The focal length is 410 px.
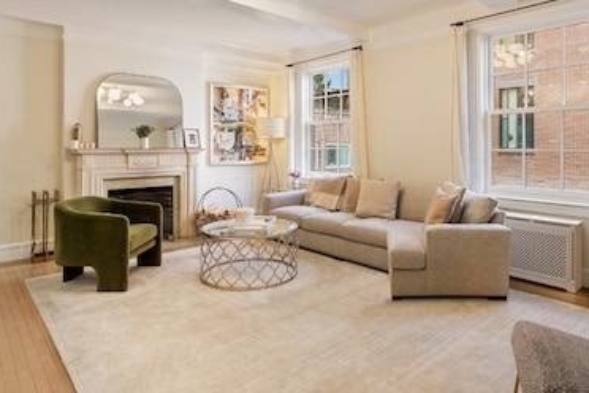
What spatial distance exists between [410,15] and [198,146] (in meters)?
3.33

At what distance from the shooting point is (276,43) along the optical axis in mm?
5767

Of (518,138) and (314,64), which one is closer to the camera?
(518,138)

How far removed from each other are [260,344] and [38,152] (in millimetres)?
3682

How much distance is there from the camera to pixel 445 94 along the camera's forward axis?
428 cm

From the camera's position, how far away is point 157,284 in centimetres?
380

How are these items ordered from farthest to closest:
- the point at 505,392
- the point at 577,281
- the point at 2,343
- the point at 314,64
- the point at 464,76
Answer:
the point at 314,64
the point at 464,76
the point at 577,281
the point at 2,343
the point at 505,392

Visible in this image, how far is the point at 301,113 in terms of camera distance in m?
6.34

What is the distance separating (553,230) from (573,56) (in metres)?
1.60

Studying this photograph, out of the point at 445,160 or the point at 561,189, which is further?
the point at 445,160

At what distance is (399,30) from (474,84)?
1198 mm

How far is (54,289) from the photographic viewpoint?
3772mm

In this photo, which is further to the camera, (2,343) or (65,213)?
(65,213)

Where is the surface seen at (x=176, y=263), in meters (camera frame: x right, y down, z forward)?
(-1.20, 0.66, 4.44)

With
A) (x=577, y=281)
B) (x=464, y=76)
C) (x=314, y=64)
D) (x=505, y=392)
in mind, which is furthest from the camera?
(x=314, y=64)

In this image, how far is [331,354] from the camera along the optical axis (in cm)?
254

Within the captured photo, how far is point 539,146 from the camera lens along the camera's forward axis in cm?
377

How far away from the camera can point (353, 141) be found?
207 inches

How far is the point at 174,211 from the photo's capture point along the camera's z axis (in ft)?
18.8

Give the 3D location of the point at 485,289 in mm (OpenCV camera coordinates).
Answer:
(1528, 719, 3246)

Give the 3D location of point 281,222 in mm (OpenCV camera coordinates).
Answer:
(-119, 243, 4268)

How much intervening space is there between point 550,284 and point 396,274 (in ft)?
4.73

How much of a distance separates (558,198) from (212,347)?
324 cm
